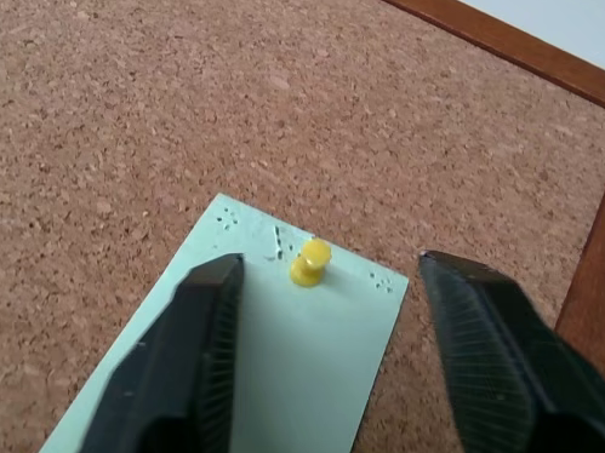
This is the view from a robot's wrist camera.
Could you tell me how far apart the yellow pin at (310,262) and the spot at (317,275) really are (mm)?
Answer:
7 mm
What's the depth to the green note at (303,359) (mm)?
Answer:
97 mm
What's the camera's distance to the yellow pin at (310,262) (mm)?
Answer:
98 mm
